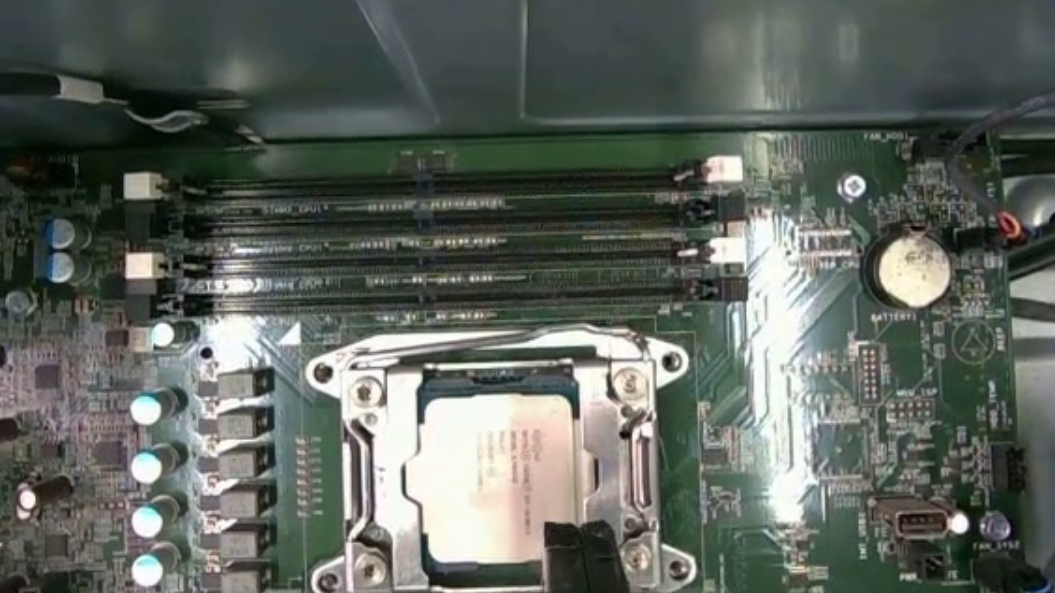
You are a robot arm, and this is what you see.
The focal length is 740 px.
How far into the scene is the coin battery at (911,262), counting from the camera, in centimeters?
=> 19.9 centimeters
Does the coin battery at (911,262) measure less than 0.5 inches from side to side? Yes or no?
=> no
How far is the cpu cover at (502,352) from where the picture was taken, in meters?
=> 0.198 meters
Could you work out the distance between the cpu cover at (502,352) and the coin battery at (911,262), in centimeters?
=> 11.3 centimeters
